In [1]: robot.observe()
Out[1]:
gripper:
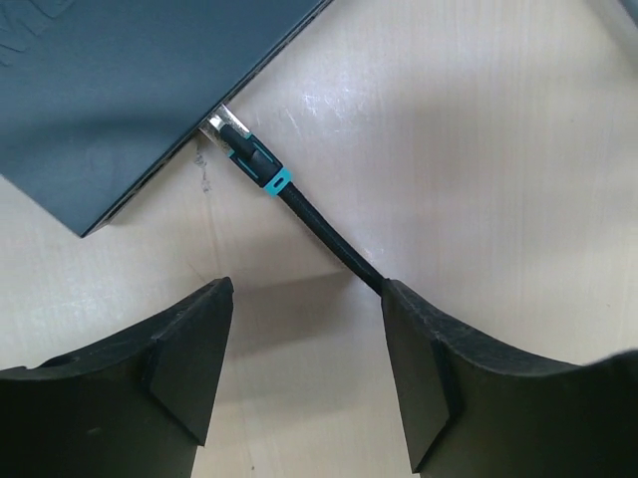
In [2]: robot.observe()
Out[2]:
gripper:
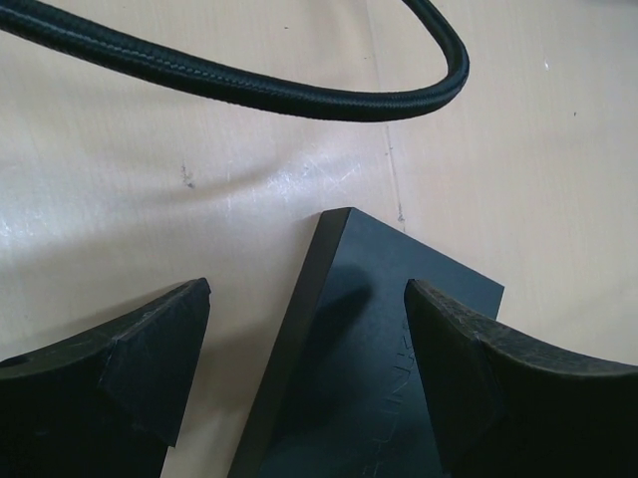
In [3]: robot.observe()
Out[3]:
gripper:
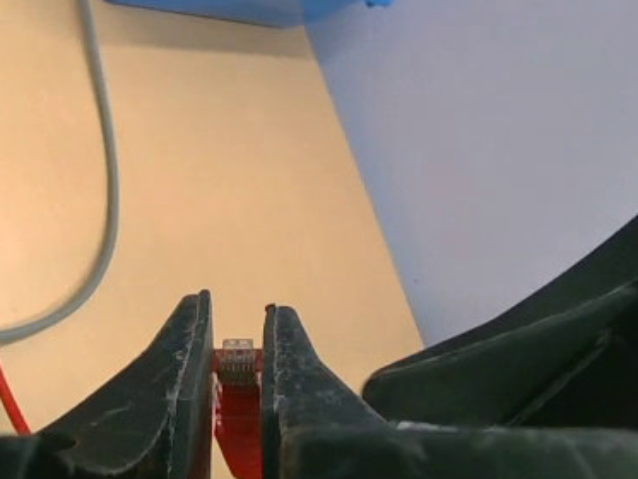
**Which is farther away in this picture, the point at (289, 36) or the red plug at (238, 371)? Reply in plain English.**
Probably the point at (289, 36).

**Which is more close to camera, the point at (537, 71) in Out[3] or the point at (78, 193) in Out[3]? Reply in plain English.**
It looks like the point at (78, 193) in Out[3] is nearer.

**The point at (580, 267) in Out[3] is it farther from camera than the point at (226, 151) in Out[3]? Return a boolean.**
false

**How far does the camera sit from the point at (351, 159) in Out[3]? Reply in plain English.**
Estimated at 0.818 m.

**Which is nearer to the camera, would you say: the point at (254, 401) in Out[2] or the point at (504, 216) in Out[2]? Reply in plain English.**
The point at (254, 401) in Out[2] is closest.

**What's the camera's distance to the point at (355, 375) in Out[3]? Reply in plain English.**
It's about 0.662 m away.

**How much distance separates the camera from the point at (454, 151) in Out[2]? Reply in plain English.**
It's about 0.212 m away.

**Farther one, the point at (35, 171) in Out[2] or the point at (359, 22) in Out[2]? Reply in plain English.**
That's the point at (359, 22) in Out[2].

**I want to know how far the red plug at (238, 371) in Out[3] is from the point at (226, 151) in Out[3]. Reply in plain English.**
Roughly 0.487 m in a straight line.

